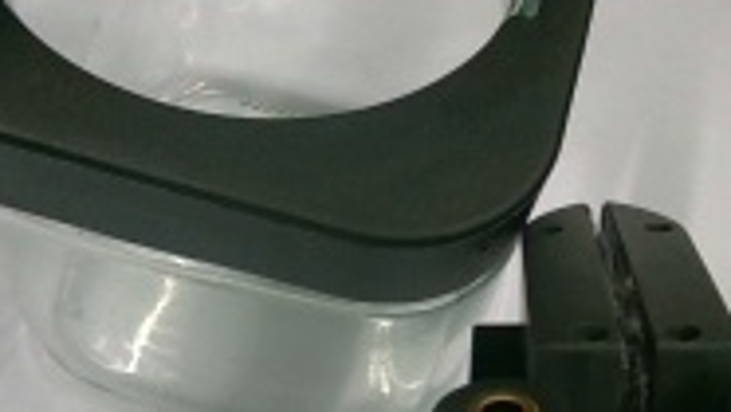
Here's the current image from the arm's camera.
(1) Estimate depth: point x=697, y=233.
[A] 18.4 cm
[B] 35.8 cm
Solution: [A] 18.4 cm
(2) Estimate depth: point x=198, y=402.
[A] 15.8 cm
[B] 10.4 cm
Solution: [A] 15.8 cm
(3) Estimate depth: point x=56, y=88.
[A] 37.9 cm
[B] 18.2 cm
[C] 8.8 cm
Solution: [C] 8.8 cm
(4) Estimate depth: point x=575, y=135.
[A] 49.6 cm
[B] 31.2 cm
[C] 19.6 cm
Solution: [C] 19.6 cm
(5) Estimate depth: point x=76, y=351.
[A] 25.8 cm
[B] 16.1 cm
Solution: [B] 16.1 cm
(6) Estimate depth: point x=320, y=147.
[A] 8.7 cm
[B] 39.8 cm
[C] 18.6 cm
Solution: [A] 8.7 cm
